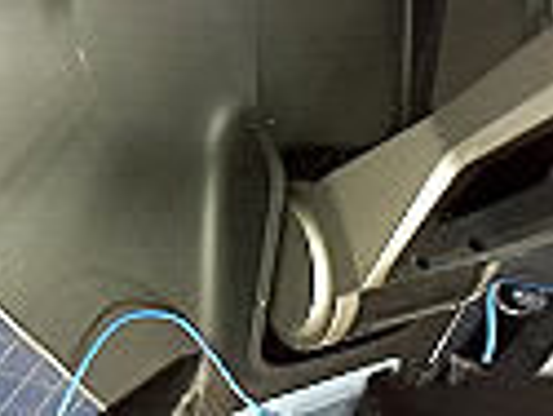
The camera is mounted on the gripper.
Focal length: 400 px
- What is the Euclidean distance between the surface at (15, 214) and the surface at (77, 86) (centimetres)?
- The direct distance between the surface at (15, 214) and the surface at (77, 86) works out to 8.4 cm.
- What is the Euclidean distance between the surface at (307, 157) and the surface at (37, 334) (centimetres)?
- The direct distance between the surface at (307, 157) and the surface at (37, 334) works out to 24.7 cm.
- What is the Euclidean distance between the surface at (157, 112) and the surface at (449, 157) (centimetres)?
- The direct distance between the surface at (157, 112) and the surface at (449, 157) works out to 17.5 cm.
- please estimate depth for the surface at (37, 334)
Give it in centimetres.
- The z-distance from the camera to the surface at (37, 334) is 24.3 cm.
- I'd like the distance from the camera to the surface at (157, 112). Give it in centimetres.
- From the lens, the surface at (157, 112) is about 25.5 cm away.
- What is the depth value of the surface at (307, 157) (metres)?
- The camera is separated from the surface at (307, 157) by 0.355 m.
